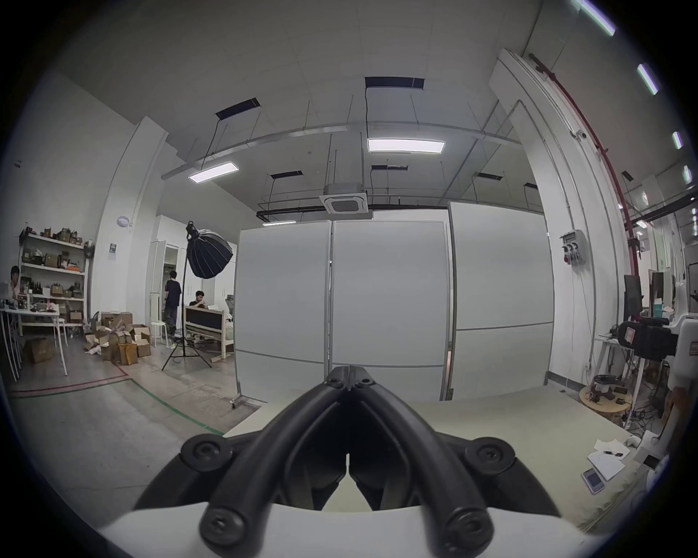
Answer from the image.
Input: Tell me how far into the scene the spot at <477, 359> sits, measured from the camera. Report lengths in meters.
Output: 1.45
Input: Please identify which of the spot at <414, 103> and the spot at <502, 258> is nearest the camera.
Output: spot at <502, 258>
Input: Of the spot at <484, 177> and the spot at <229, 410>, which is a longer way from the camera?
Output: spot at <484, 177>
